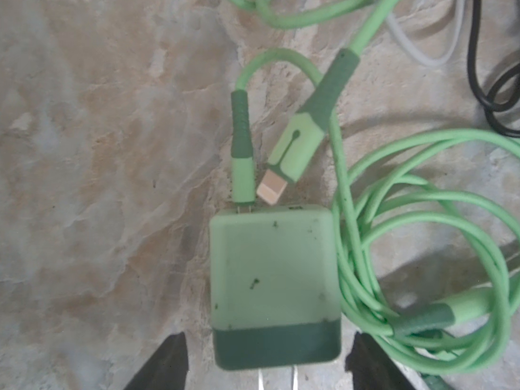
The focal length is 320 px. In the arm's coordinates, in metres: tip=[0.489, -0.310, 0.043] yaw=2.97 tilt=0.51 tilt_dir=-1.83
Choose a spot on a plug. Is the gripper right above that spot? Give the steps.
Plug: pixel (274, 284)
Spot straight below the gripper: (267, 340)
Error right in the picture ≈ 0.002 m
Error up in the picture ≈ 0.016 m
Picture right, in the arm's axes = (cos(yaw), sin(yaw)) = (cos(2.97), sin(2.97)) = (-0.985, 0.171)
Picture up, in the arm's axes = (-sin(yaw), cos(yaw)) = (-0.171, -0.985)
Move = error right × picture right + error up × picture up = 0.002 × (-0.985, 0.171) + 0.016 × (-0.171, -0.985) = (-0.005, -0.015) m
Goal = tip + move = (0.489, -0.310) + (-0.005, -0.015) = (0.484, -0.325) m
Distance to move = √((-0.005)² + (-0.015)²) = 0.016 m
Lined up (within 0.02 m)? 0.016 < 0.02, so yes
